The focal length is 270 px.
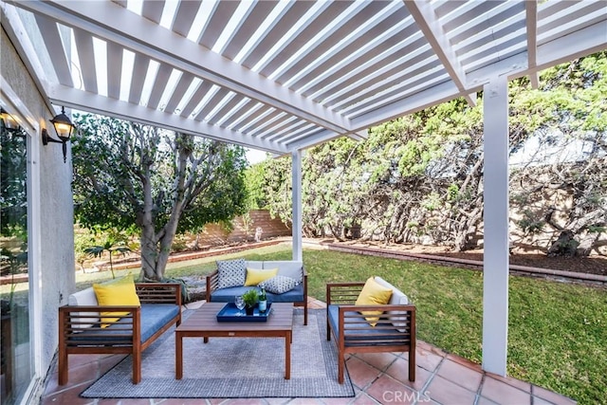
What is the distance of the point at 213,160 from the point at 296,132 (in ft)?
5.60

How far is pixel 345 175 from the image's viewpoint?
26.7ft

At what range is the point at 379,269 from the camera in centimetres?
614

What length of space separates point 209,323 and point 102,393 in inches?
39.6

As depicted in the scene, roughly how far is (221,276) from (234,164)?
87.1 inches

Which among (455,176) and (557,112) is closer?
(557,112)

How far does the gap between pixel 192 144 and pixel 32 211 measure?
2681mm

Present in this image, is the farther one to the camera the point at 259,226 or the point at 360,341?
the point at 259,226

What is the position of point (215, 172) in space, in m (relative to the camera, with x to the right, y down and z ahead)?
(-1.67, -0.58, 5.07)

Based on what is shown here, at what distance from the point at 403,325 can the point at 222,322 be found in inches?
73.5

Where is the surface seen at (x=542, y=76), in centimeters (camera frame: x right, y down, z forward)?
(438, -232, 490)

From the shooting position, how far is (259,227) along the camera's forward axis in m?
10.6

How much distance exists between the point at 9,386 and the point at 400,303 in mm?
3183

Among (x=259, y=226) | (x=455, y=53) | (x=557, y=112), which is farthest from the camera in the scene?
(x=259, y=226)

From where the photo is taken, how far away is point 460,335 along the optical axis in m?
3.40

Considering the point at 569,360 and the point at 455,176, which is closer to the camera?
the point at 569,360

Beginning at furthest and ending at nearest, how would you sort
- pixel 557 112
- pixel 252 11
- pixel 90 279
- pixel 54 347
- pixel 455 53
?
1. pixel 90 279
2. pixel 557 112
3. pixel 54 347
4. pixel 455 53
5. pixel 252 11

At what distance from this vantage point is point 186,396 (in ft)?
7.73

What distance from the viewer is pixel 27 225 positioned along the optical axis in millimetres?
2340

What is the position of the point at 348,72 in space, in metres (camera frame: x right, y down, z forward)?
(0.47, -1.36, 2.79)

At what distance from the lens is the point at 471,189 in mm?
6094

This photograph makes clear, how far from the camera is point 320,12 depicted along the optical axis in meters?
1.96

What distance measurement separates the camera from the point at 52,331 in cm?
295
